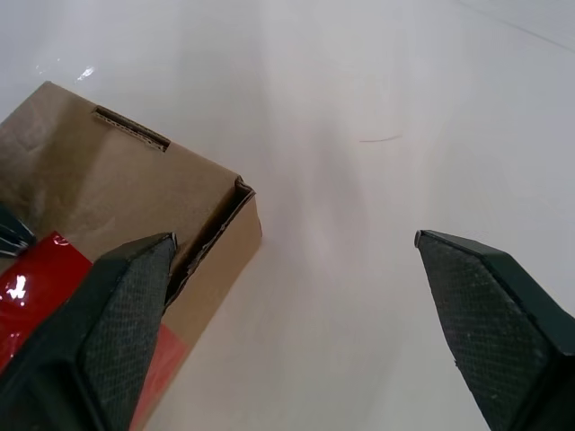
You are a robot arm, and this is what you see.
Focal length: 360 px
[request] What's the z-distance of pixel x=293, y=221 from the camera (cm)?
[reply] 16.8 cm.
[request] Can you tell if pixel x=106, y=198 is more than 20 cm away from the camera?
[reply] No.
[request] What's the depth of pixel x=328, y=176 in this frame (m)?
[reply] 0.176 m.
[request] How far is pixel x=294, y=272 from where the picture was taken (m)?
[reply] 0.156 m.
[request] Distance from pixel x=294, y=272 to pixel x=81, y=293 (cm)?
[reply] 10.1 cm.
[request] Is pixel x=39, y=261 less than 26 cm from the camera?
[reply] Yes.
